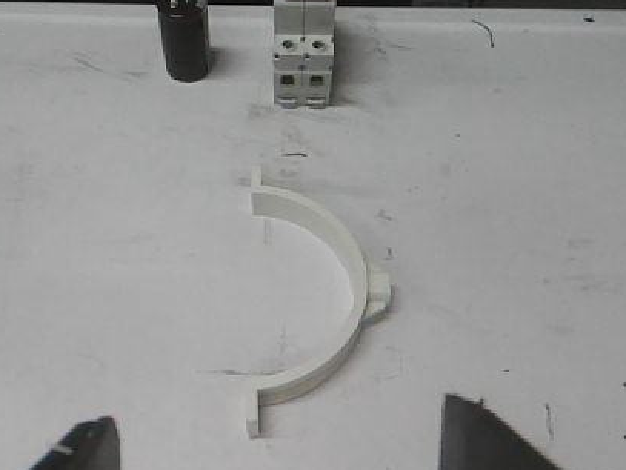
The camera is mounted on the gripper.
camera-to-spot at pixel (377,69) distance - 19.5 in
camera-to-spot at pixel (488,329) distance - 15.3 in
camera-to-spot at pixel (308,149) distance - 18.0 in
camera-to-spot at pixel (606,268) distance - 16.3 in
